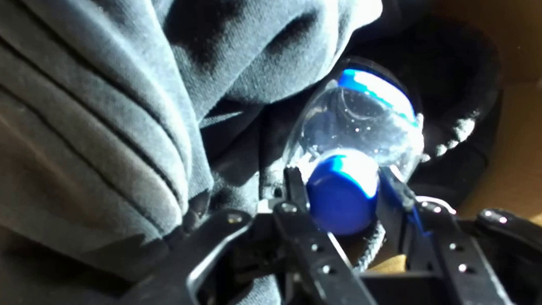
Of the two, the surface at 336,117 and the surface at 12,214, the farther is the surface at 336,117.
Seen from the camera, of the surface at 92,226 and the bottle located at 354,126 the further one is the bottle located at 354,126.
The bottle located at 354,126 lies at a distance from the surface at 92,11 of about 13 centimetres.
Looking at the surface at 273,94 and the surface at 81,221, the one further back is the surface at 273,94.
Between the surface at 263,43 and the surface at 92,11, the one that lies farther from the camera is the surface at 263,43.
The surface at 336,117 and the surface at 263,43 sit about 6 centimetres from each other.
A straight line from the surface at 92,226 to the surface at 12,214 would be 3 centimetres long.
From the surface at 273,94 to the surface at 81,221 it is 10 centimetres.
